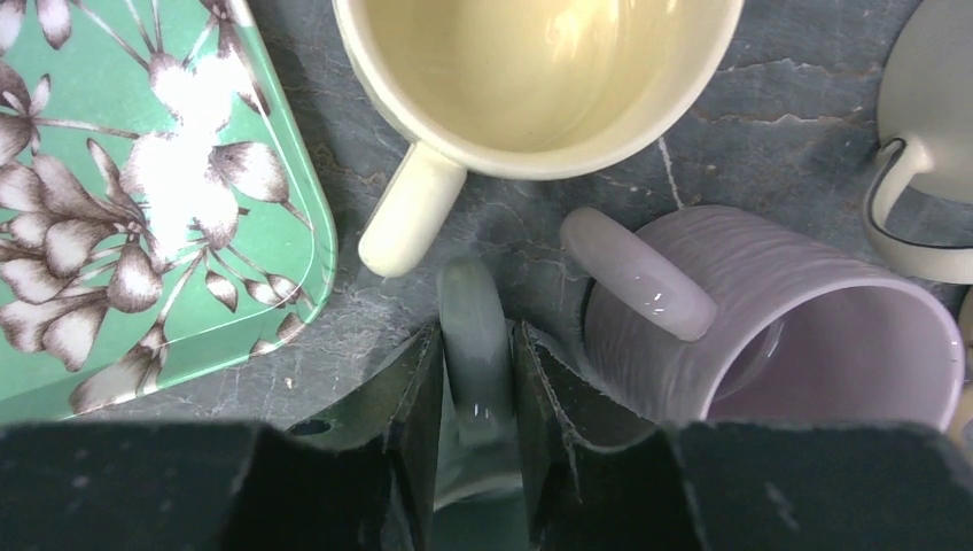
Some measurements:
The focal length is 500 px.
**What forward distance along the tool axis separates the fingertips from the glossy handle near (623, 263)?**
1.1 cm

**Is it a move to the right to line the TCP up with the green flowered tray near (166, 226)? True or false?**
false

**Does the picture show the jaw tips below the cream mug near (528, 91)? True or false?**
true

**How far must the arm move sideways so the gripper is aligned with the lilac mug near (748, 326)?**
right 7.6 cm

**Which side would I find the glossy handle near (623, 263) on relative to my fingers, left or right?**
right

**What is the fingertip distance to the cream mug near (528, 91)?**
9.7 cm

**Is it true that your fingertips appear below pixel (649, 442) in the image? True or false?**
false

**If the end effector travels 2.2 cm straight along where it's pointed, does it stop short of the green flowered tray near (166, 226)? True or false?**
true

